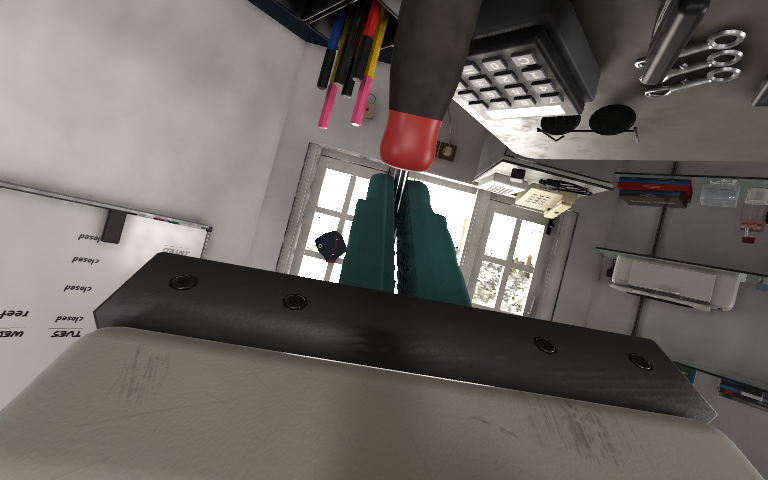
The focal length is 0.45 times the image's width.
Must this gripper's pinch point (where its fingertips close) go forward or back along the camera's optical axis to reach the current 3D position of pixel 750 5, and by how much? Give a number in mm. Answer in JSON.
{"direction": "forward", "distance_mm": 122}

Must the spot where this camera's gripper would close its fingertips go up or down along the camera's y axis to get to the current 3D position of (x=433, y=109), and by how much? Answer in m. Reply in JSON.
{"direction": "up", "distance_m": 0.034}

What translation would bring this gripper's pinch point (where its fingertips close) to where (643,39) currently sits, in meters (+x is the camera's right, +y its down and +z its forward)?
(0.264, -0.187, 0.190)

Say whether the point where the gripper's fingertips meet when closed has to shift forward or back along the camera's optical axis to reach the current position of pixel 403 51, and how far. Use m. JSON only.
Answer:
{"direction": "back", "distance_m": 0.040}

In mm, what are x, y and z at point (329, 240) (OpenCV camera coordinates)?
(-280, 3, 1853)

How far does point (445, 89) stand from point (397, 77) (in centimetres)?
2.0

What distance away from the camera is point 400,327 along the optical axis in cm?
6.9

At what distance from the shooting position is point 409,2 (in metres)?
0.139

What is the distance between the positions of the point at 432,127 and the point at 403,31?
0.039 metres

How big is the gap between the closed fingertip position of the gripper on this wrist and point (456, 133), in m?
1.770

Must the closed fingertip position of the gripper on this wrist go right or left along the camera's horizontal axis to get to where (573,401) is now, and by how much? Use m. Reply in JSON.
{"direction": "right", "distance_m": 0.027}

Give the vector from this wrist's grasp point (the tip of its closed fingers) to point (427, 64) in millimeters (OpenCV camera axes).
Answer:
(12, -49, -41)

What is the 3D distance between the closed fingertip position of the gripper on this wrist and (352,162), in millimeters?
1739

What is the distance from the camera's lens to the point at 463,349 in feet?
0.220

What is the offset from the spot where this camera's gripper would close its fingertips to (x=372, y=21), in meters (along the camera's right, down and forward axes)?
(-0.015, -0.163, 0.119)

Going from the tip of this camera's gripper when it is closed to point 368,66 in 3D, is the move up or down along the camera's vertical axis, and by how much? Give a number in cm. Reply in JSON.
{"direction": "up", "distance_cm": 13.6}

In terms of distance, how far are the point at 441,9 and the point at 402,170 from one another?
0.065 m

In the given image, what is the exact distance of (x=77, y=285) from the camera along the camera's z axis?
1345 mm

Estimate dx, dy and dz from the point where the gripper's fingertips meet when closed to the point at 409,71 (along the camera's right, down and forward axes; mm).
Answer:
(5, -47, -39)

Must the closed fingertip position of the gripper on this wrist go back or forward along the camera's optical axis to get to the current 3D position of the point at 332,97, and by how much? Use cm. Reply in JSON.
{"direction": "forward", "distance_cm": 18.0}
